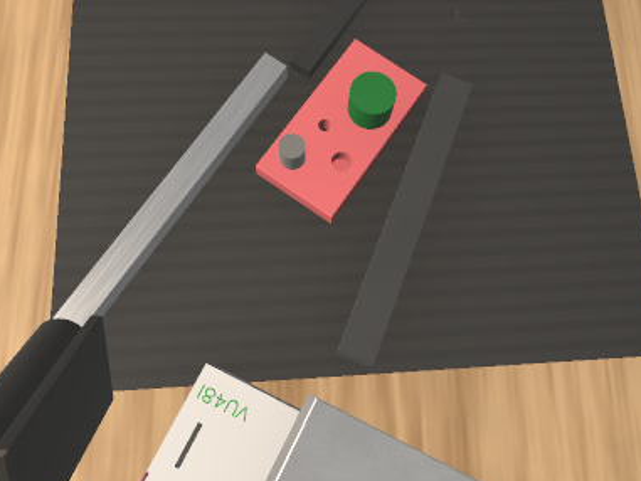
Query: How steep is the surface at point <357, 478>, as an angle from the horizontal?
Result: 25°
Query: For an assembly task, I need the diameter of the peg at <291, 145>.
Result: 1.2cm
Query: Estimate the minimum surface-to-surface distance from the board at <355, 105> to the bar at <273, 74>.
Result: 1.7cm
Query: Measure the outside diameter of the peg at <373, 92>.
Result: 2.1cm
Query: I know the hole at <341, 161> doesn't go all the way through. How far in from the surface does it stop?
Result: 0.9cm
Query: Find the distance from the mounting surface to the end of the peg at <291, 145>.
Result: 1.5cm
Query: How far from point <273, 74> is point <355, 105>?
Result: 4.7cm
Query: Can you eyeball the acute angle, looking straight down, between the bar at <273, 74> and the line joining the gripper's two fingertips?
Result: 59°
